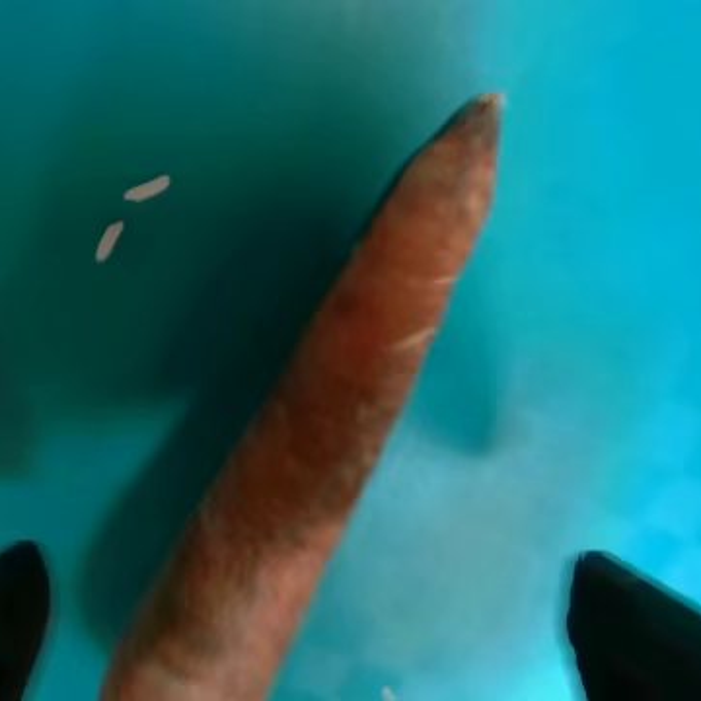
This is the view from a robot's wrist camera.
From the current fingertip position, the orange stick at <203, 649> is reached by moving 0.016 metres left, 0.011 metres down and 0.004 metres back.
